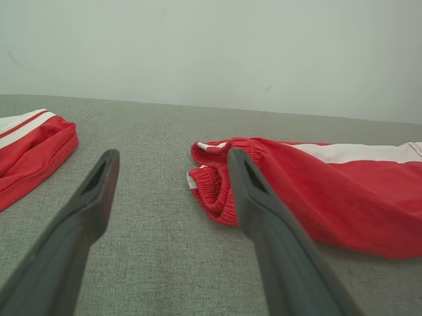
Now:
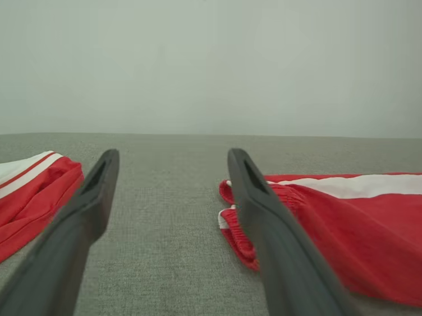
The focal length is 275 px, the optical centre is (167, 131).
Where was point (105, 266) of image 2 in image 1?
hidden
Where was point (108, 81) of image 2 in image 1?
[104, 45]
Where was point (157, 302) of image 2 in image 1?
[152, 263]
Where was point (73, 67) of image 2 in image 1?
[67, 28]
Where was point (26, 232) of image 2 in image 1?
[16, 189]
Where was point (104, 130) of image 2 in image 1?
[97, 98]
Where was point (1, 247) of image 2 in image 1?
out of view
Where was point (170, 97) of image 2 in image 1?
[168, 67]
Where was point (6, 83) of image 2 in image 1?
out of view
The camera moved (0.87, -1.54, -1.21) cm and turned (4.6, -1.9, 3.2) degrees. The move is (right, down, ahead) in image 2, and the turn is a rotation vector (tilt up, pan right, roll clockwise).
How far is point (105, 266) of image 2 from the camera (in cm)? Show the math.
Same point in image 1: hidden, so can't triangulate
Depth: about 21.8 cm
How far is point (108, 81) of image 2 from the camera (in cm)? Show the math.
Same point in image 1: (104, 45)
Lens distortion: small
Corrected for the turn = (104, 45) rotated by (-4.6, 1.9, -3.2) degrees = (111, 72)
Shift in y = 72 - 81 = -9 px, too small to triangulate
Depth: about 58.5 cm
